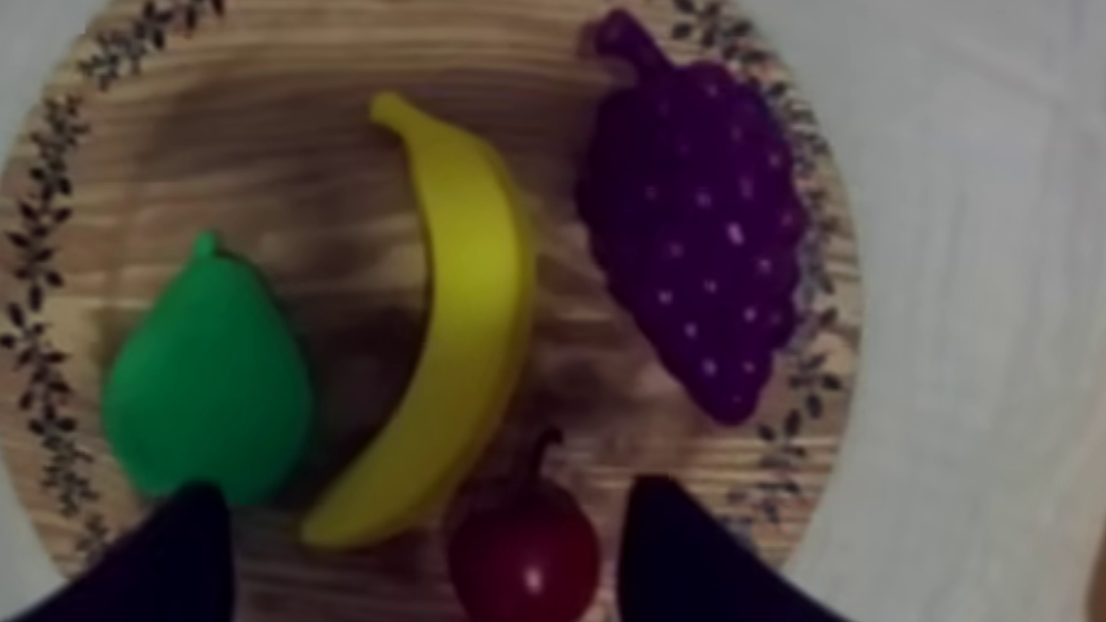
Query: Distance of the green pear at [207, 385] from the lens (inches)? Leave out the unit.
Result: 10.6
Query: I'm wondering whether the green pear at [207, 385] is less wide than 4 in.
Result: Yes
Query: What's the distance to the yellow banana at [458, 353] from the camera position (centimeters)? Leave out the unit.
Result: 28.1
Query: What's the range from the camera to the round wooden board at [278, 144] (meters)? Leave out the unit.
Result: 0.314
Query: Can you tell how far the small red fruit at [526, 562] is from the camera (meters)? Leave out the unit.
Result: 0.273
